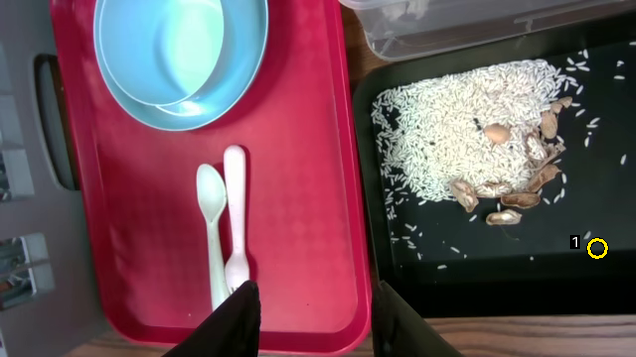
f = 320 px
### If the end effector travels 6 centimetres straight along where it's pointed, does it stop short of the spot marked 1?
Yes

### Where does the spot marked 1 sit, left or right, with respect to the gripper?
Right

